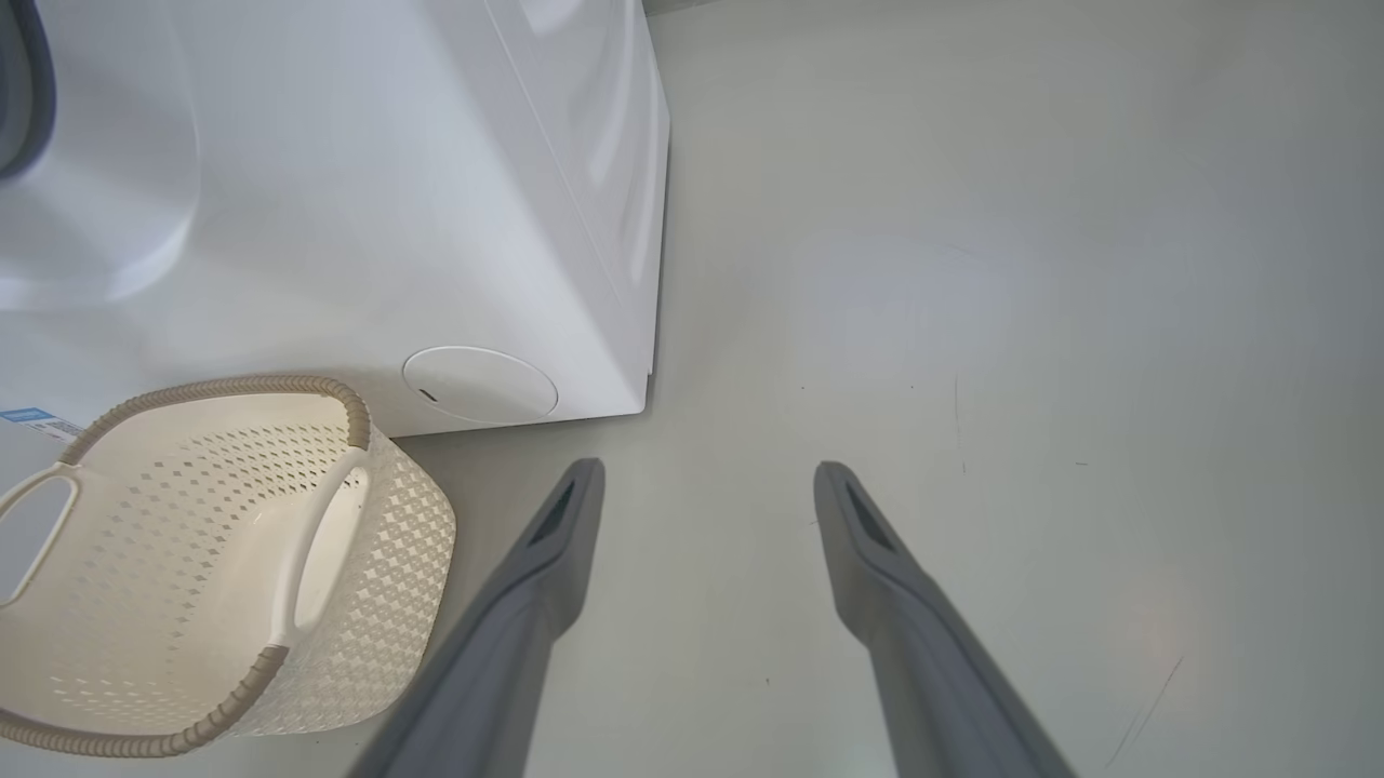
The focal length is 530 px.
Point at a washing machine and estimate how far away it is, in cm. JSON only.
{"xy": [378, 216], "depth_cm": 25.5}
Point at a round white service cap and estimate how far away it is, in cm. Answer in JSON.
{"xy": [479, 385], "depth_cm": 38.6}
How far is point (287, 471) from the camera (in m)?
0.455
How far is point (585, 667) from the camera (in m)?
0.349
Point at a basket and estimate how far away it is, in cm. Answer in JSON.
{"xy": [216, 392], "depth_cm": 37.7}
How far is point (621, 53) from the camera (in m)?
0.428
